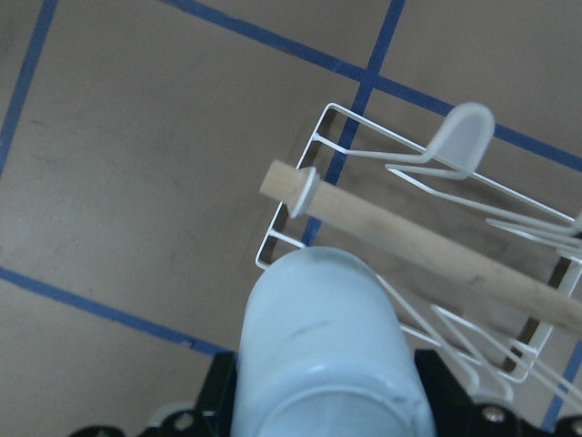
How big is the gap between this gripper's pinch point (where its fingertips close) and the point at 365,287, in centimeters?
3.6

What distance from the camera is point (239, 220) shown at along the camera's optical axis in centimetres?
32.5

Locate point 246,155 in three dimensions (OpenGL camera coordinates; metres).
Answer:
(-0.034, 0.049, -0.320)

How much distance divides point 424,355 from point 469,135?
91 millimetres

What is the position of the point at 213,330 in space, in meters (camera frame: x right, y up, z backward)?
(-0.062, -0.087, -0.333)

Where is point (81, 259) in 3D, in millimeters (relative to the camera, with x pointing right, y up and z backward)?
(-163, -31, -326)

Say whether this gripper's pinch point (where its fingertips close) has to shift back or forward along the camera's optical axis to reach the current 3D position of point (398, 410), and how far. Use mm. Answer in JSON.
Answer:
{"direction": "back", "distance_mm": 41}

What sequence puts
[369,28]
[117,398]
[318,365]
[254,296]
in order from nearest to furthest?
[318,365] < [254,296] < [369,28] < [117,398]

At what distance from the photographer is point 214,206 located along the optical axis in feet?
1.060

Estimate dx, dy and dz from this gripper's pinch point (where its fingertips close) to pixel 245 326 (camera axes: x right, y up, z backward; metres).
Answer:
(-0.031, 0.014, -0.012)

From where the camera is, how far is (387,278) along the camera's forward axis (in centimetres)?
33.1

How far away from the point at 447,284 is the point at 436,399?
21.7cm

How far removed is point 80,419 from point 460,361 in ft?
1.010

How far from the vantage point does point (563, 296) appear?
0.522ft

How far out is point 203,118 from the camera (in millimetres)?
316

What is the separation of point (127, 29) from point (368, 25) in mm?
177

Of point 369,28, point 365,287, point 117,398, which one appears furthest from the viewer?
point 117,398

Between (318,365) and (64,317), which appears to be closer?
(318,365)

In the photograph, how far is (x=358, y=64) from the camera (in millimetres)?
314

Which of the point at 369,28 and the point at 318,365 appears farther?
the point at 369,28

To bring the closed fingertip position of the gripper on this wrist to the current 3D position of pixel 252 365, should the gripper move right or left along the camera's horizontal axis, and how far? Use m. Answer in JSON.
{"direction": "left", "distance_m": 0.025}

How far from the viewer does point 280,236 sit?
322mm

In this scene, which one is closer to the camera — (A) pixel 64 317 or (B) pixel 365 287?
(B) pixel 365 287

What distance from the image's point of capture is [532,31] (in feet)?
1.026

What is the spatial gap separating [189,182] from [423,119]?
0.183 meters

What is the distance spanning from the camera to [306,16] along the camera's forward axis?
310mm

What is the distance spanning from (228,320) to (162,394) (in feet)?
0.269
